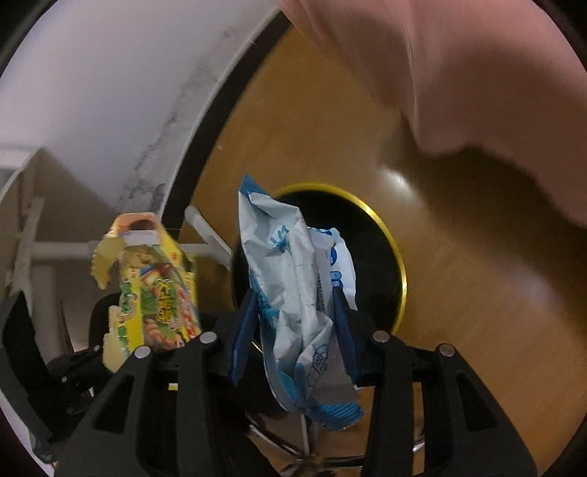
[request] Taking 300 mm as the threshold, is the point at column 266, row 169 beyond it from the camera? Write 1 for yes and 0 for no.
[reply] 1
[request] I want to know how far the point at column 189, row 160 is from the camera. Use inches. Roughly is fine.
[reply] 28 in
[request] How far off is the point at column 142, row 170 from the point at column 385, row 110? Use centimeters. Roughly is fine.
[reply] 74 cm
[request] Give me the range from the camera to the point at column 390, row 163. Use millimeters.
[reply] 443 mm
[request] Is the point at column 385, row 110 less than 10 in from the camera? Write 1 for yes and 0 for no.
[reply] 0
